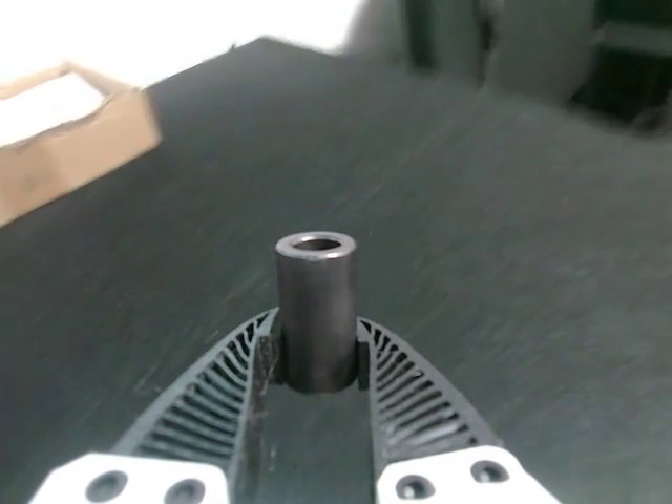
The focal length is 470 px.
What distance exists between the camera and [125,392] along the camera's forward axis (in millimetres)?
234

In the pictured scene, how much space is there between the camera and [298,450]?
0.206 meters

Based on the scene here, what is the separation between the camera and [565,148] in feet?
1.221

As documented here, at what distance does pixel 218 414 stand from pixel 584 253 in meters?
0.256

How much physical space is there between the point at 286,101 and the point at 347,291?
38.9 centimetres

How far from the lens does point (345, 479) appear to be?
0.644 ft

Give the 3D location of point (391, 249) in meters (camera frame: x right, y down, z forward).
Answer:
(0.027, -0.002, 0.298)

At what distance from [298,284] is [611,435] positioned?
0.552 feet

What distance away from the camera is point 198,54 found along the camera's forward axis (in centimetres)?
53.9

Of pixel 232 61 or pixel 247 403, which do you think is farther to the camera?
pixel 232 61

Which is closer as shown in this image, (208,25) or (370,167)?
(370,167)

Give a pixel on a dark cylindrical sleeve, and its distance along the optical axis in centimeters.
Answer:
(314,305), 11.4 centimeters

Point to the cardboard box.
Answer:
(64, 135)

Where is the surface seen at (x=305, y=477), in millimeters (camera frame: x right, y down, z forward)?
(-18, 94, 198)

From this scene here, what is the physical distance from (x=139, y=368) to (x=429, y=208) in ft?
0.669

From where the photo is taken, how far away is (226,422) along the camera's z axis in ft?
0.298

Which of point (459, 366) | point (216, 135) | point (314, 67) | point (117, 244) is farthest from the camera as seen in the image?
point (314, 67)

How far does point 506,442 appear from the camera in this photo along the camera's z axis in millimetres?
203

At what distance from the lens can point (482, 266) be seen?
0.281m
